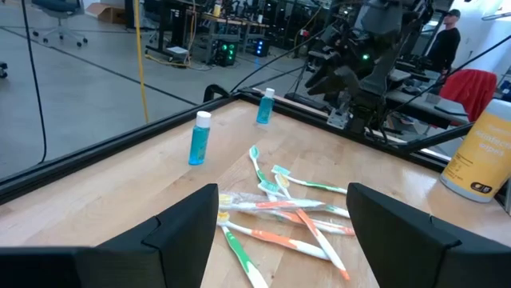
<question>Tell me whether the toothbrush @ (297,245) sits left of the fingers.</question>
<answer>No.</answer>
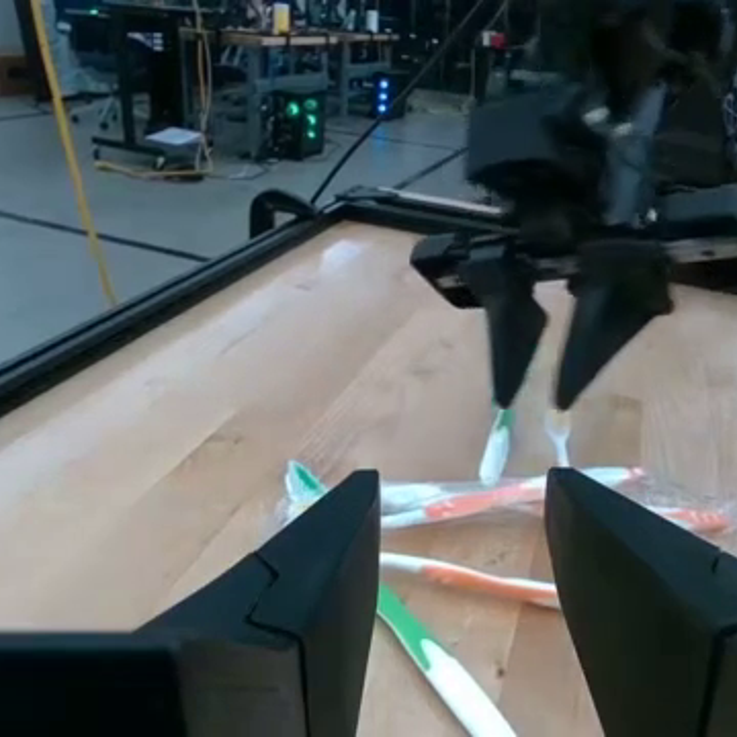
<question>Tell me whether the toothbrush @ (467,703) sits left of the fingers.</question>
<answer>No.</answer>
